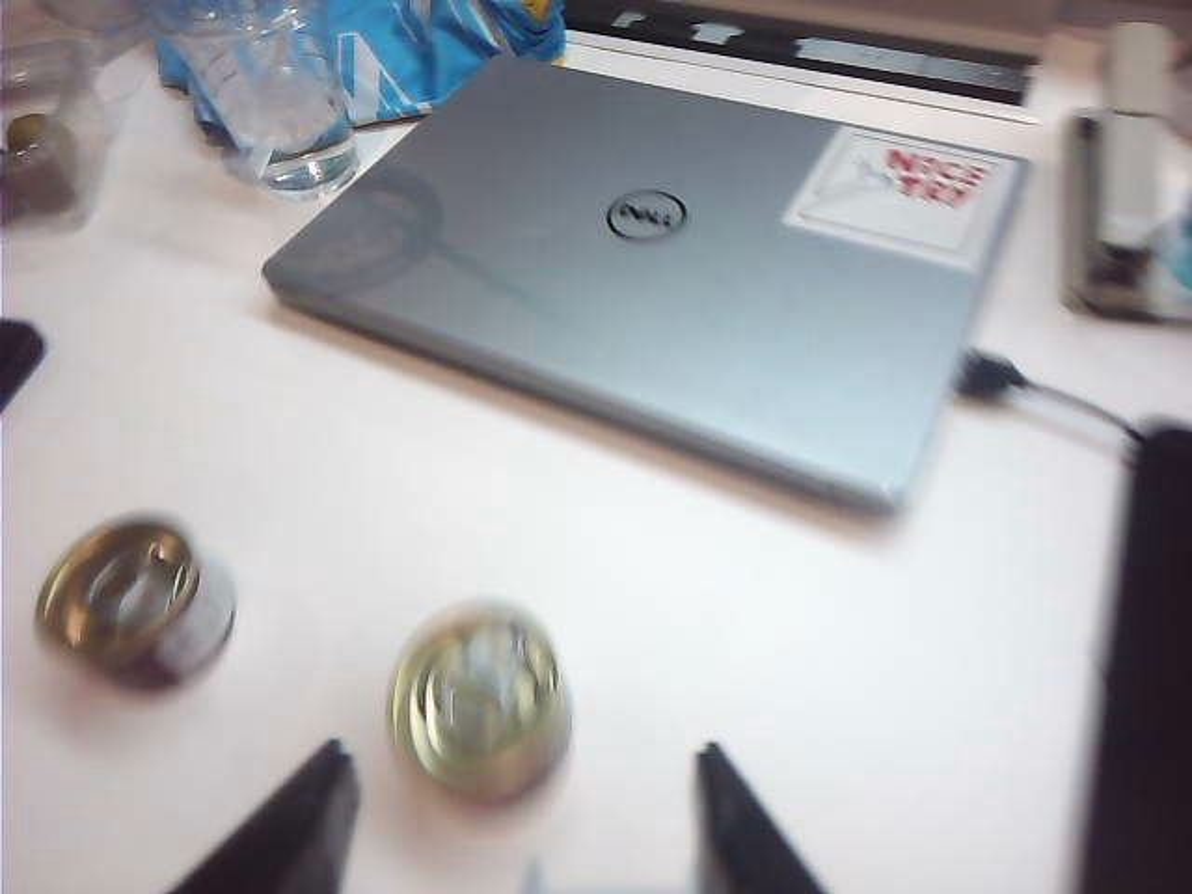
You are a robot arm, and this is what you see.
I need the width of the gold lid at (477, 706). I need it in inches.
Somewhere near 2.3 inches.

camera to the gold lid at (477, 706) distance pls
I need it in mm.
Close to 254 millimetres.

